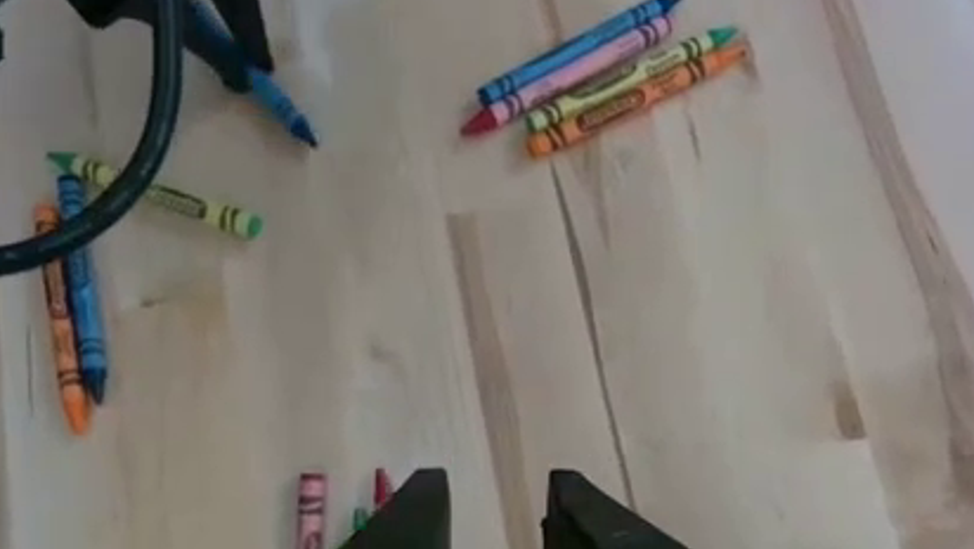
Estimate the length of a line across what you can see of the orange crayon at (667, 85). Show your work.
Actual size ≈ 9.7 cm
Opposite edges: (528, 151), (746, 48)
Apparent size = √((746 - 528)² + (151 - 48)²) = 241 px
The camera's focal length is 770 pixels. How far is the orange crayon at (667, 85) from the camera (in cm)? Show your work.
Depth = focal length · actual size / apparent size = 770 · 9.7 / 241 = 31.0 cm
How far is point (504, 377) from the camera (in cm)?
28.0
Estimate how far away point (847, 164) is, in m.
0.289
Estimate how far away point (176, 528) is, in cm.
27.5
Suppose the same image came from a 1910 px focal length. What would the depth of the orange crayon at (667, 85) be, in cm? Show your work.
Depth = focal length · actual size / apparent size = 1910 · 9.7 / 241 = 76.9 cm
